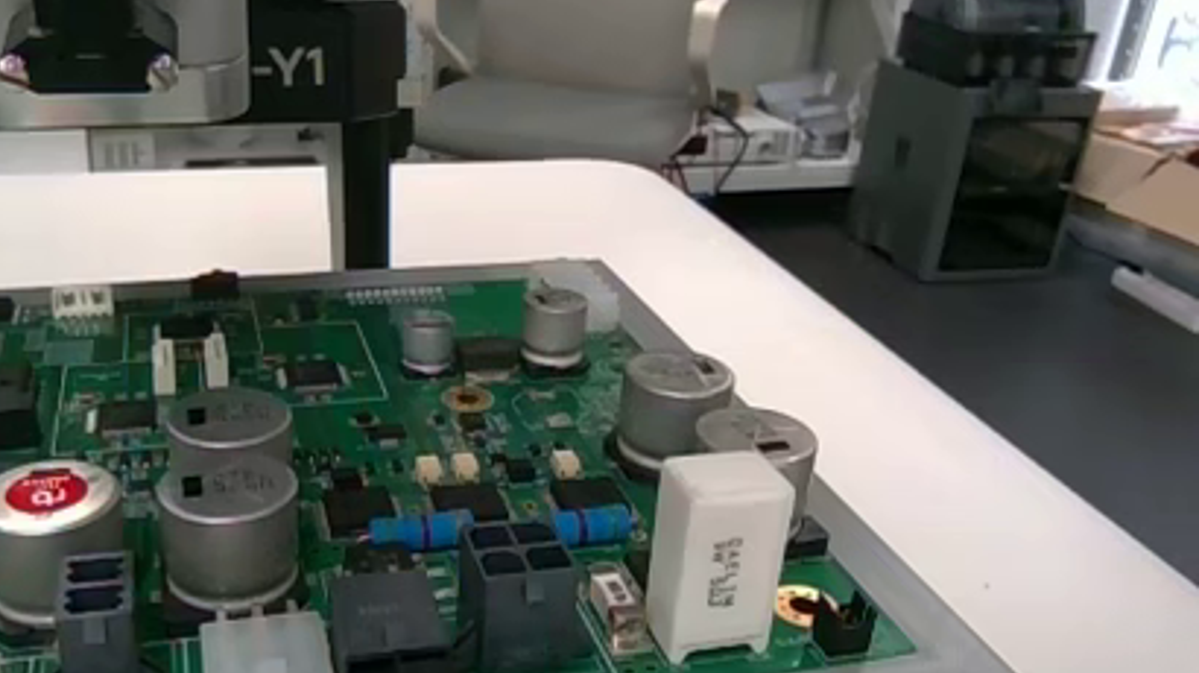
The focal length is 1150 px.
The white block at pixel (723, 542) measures 1.6 centimetres across.
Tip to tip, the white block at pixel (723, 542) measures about 2.5 centimetres.
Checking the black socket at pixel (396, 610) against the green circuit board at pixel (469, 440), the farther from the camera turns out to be the green circuit board.
